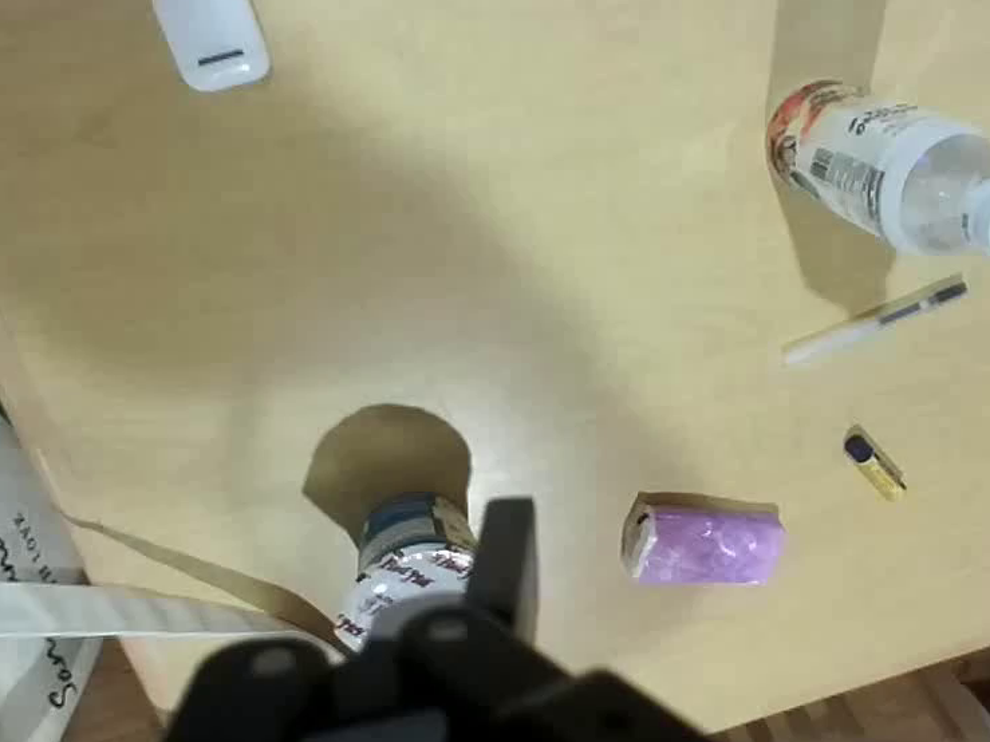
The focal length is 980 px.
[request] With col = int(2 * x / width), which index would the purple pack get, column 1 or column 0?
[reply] column 1
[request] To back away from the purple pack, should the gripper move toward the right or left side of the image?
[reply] left
